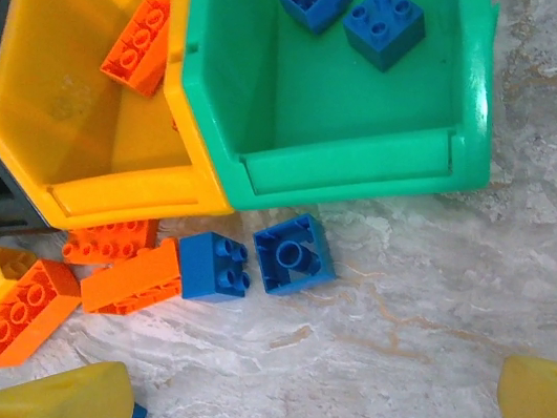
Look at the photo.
If you read the image row by row starting at the top edge, which of the orange-red studded plastic brick seen at <110, 244> or the blue brick seen at <385, 26> comes up first?
1: the blue brick 2: the orange-red studded plastic brick
1
Suppose the orange-red studded plastic brick seen at <110, 244> were carried across to the other side of the gripper. Would the gripper then be to the right of it, as the camera sees it?
1: no 2: yes
1
Which edge of the image, left or right, is the gripper closer to than the orange brick seen at <44, 296> is?
1: right 2: left
1
If the camera were pointing due south, would the orange-red studded plastic brick seen at <110, 244> be west or east of the blue brick seen at <385, 26>?
1: east 2: west
1
Suppose a straight sweep across the picture passes the blue brick seen at <385, 26> and then the orange brick seen at <44, 296>. Does it end on the left or right side?
1: right 2: left
2
